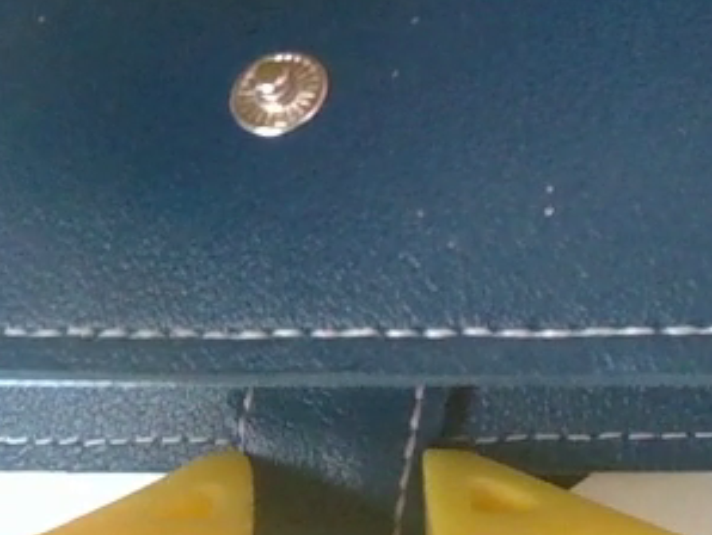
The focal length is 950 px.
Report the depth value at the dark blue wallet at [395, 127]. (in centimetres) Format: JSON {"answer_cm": 7.9}
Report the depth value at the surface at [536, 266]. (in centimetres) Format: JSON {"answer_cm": 7.3}
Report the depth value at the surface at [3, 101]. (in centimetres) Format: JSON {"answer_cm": 8.5}
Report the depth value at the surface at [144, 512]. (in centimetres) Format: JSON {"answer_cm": 8.0}
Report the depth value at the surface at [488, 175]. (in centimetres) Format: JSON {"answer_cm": 7.6}
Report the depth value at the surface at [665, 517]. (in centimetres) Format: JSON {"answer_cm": 9.8}
